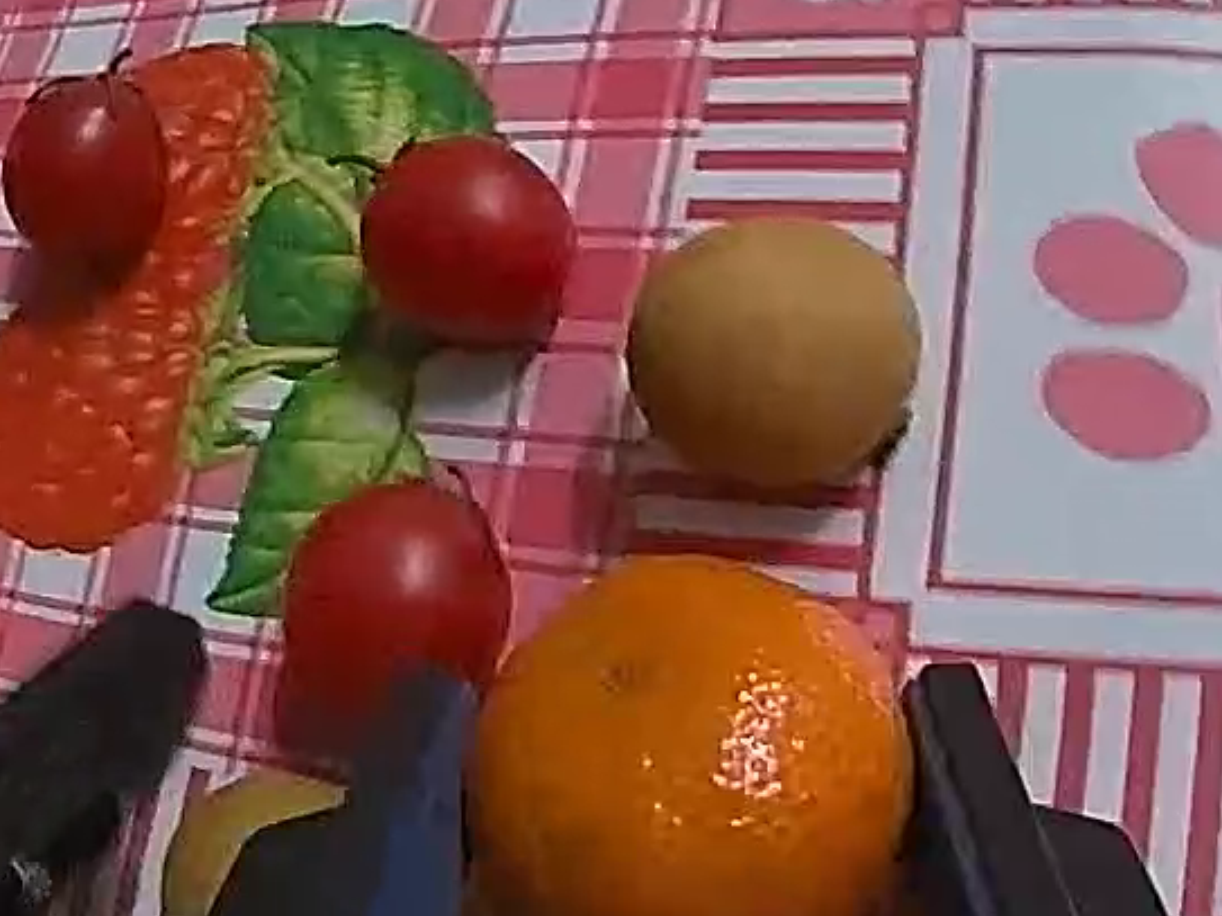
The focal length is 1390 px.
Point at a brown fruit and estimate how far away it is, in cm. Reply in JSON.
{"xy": [779, 338], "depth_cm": 12.1}
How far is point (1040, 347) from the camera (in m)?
0.14
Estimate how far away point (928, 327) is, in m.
0.14
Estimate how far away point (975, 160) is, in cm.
14.7
